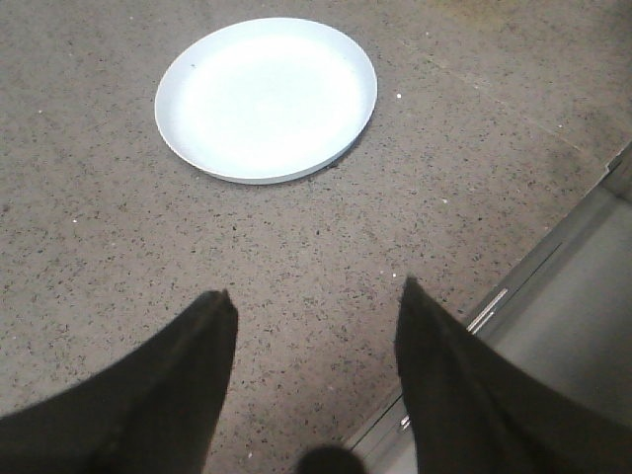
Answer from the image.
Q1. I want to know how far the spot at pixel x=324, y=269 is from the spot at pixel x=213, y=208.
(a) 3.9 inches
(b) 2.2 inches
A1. a

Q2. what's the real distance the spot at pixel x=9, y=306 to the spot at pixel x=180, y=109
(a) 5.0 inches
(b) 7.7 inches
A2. b

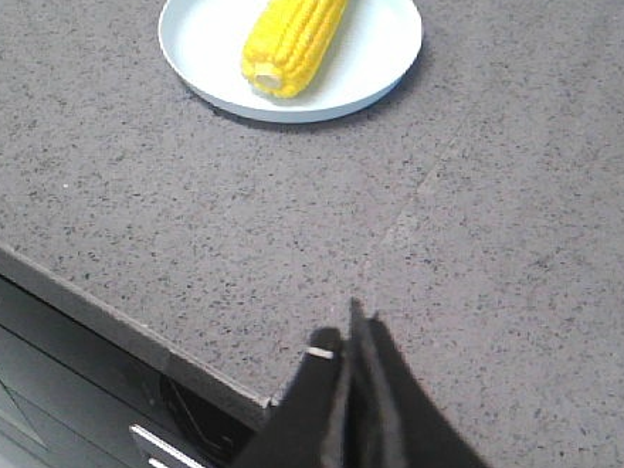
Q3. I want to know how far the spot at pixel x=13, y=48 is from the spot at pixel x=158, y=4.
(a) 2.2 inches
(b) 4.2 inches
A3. b

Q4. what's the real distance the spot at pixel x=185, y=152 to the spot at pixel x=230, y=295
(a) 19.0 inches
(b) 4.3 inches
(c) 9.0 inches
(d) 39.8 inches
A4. b

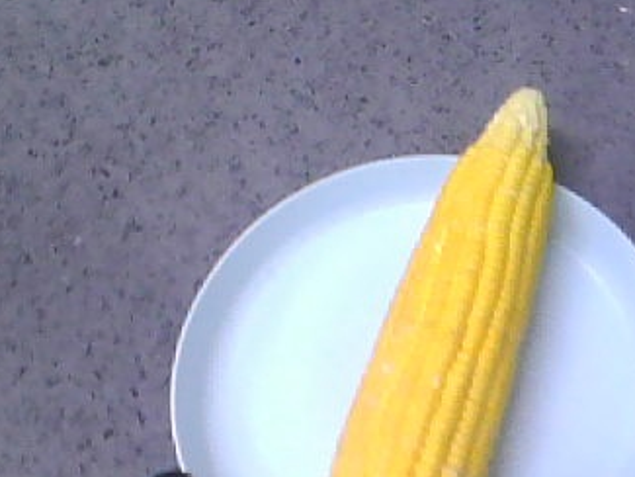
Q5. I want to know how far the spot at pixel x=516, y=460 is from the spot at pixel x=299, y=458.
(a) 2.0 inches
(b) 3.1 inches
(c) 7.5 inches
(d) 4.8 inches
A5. b

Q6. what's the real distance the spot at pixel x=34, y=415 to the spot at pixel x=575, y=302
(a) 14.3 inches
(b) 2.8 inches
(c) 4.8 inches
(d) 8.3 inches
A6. d

